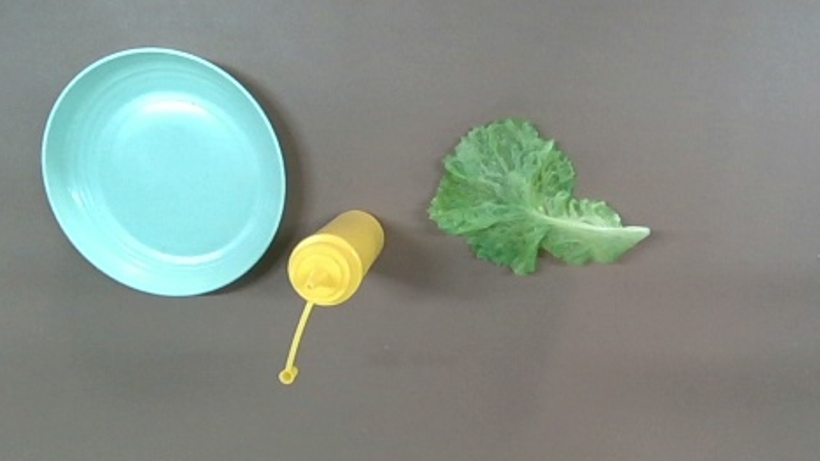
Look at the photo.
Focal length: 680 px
- Suppose the yellow squeeze bottle @ (332, 260) stays put and the green lettuce leaf @ (503, 198) is blown toward it. Would the green lettuce leaf @ (503, 198) drift to the right in the photo?
= no
- Suppose each object is pasted where the other one was. Is the yellow squeeze bottle @ (332, 260) now to the left or right of the green lettuce leaf @ (503, 198)?
= right
